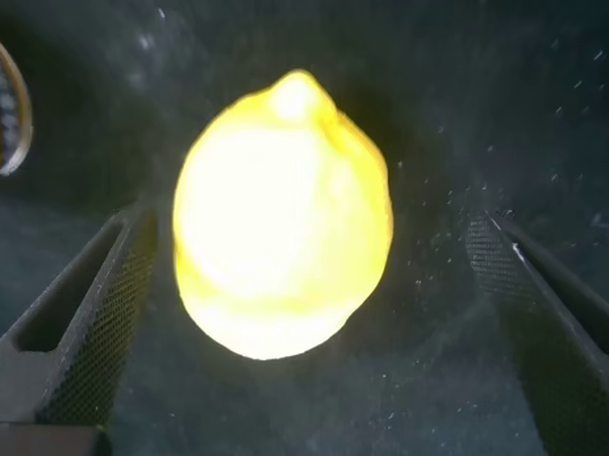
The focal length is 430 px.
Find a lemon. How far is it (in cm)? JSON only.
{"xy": [283, 216], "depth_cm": 9.7}
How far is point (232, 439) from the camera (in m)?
0.22
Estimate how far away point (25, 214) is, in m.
0.17
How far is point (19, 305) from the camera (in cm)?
18.9
